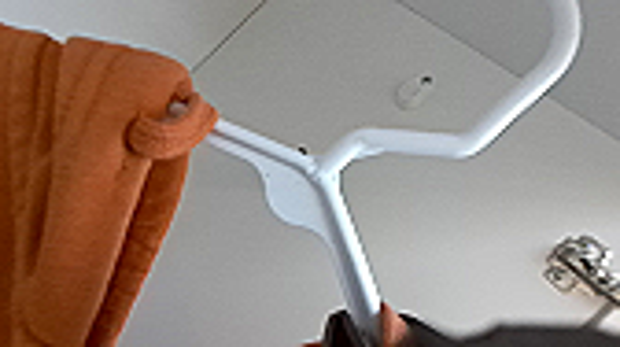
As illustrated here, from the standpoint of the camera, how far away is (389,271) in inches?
12.29

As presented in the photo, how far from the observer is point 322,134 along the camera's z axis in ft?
1.15

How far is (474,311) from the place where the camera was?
1.050 ft
